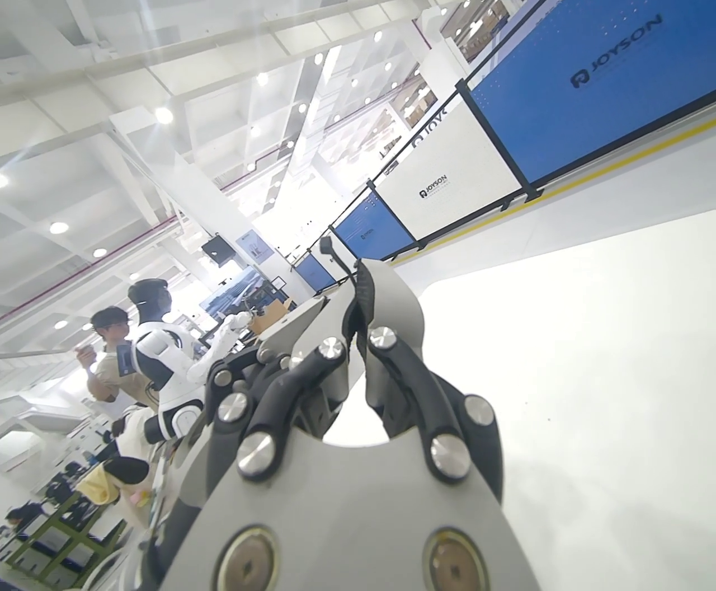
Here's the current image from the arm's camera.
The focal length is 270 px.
Prompt: From where the camera stands, is the surface at (480, 228) or the surface at (608, 63) closer?
Response: the surface at (608, 63)

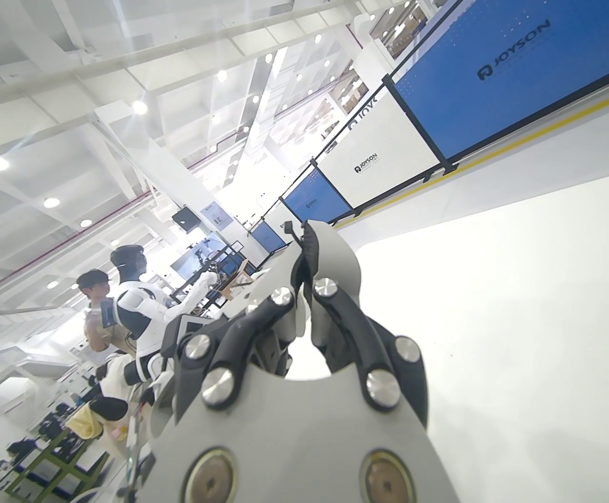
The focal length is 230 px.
Prompt: From where the camera stands, is the surface at (162, 233) or the surface at (387, 187) closer?
Response: the surface at (387, 187)

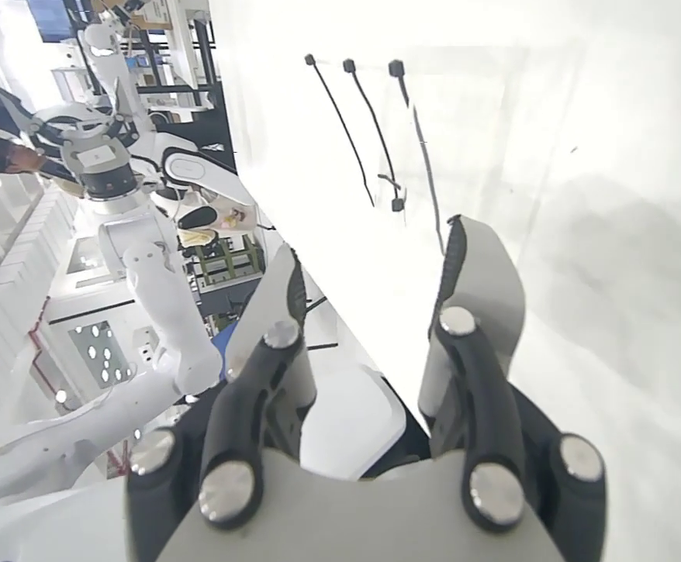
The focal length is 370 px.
Prompt: From where the camera stands, is the surface at (104, 301) or the surface at (167, 270) closer?
Response: the surface at (167, 270)

